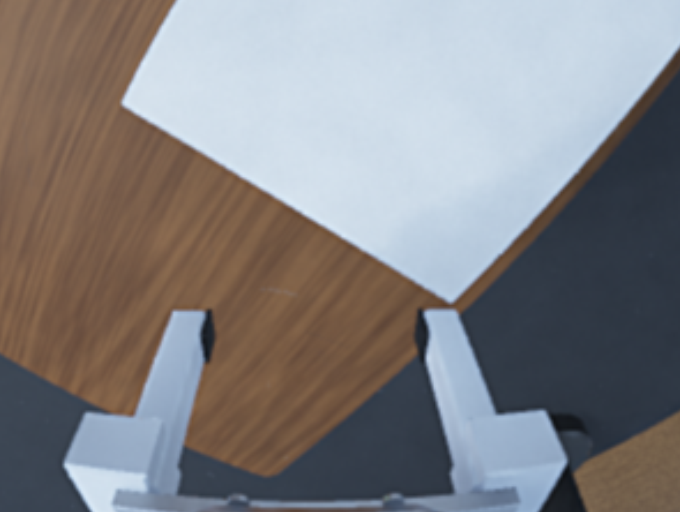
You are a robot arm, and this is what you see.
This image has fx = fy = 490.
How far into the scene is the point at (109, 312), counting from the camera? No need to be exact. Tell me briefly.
The camera depth at the point at (109, 312) is 0.27m.

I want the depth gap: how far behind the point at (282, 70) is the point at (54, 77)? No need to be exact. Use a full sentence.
Relative to the camera, the point at (54, 77) is deeper than the point at (282, 70) by 0.06m.

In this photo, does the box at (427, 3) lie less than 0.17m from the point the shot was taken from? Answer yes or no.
yes

